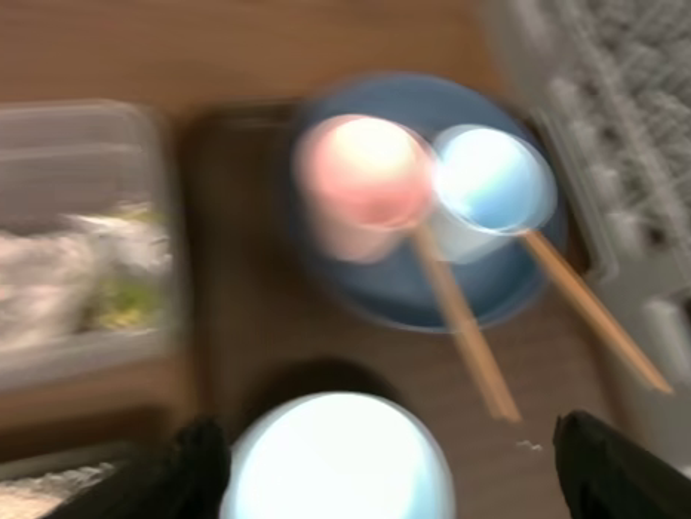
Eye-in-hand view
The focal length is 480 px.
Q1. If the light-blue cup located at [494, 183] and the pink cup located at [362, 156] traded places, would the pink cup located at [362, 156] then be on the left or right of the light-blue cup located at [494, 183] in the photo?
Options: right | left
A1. right

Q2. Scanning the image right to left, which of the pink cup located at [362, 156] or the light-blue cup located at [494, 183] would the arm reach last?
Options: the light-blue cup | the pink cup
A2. the pink cup

